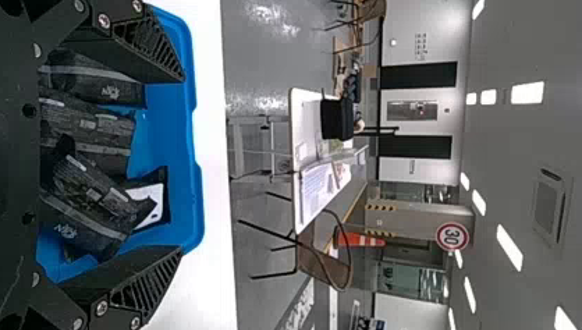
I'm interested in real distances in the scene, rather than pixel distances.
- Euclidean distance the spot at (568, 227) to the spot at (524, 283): 1.48 meters
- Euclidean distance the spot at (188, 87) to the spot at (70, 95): 0.14 meters
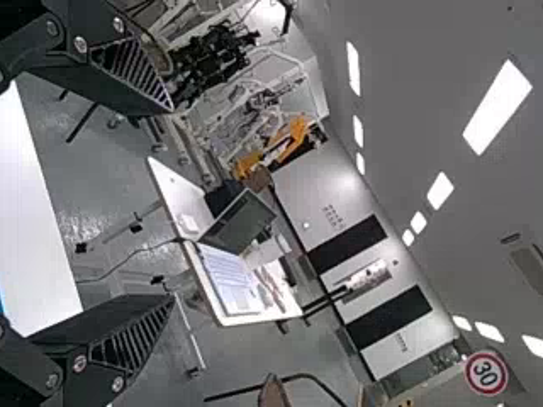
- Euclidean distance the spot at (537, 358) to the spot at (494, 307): 0.83 meters
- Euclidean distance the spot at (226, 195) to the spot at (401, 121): 4.11 meters
